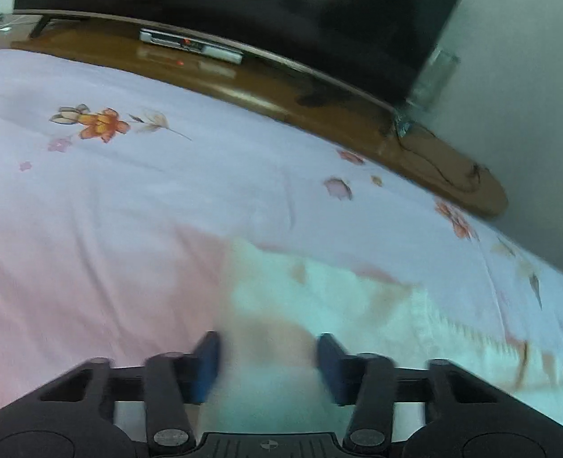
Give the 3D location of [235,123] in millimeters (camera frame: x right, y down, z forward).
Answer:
(-45, -106, 324)

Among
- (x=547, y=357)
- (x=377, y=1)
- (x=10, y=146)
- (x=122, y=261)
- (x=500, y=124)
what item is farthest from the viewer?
(x=500, y=124)

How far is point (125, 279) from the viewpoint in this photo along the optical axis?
0.508ft

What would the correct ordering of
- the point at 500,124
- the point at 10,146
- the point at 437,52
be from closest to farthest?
the point at 10,146 < the point at 437,52 < the point at 500,124

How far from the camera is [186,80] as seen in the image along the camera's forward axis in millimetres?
650

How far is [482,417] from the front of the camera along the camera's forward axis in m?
0.06

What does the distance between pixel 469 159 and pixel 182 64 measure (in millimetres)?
886

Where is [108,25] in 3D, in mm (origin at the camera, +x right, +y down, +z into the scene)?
(-461, -573, 708)

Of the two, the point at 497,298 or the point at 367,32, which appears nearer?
the point at 497,298

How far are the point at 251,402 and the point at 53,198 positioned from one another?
0.16 meters

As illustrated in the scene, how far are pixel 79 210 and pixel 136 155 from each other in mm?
71

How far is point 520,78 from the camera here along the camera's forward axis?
0.81 m

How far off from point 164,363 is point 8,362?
8.3cm

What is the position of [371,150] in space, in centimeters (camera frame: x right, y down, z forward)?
(18.2, -16.0, 65.4)

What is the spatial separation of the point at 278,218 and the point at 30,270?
16.4 cm

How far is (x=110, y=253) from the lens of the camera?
16.2 centimetres

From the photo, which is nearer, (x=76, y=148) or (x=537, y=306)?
(x=76, y=148)

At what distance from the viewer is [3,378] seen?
92mm

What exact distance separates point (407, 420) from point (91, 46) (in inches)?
36.19

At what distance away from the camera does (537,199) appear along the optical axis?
1028mm

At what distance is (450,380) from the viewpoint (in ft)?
0.27

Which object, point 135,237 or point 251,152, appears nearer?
point 135,237

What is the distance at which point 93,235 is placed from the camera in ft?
0.54
